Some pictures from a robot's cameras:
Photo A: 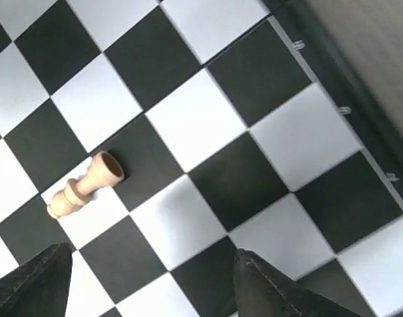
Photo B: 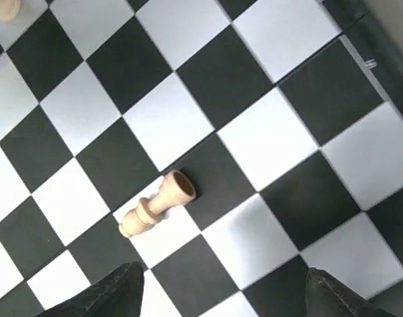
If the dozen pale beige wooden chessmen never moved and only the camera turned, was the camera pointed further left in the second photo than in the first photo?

yes

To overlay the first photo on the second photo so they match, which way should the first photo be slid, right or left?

right

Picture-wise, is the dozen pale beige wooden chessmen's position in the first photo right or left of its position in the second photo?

left

